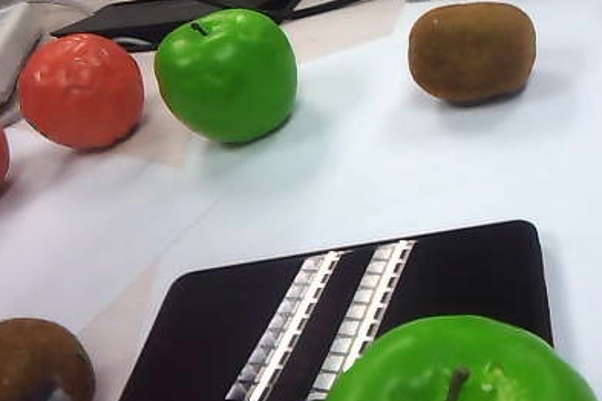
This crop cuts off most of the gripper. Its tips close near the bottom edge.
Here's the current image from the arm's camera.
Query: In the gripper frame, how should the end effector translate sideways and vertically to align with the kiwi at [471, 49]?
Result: 3.9 centimeters right / 7.8 centimeters down.
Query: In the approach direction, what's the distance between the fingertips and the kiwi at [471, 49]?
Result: ~26.4 centimeters.
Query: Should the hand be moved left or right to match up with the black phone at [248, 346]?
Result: Left.
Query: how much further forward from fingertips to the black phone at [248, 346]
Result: ~12.3 centimeters.
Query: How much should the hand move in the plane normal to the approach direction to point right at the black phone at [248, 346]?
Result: 5.4 centimeters left / 13.9 centimeters down.
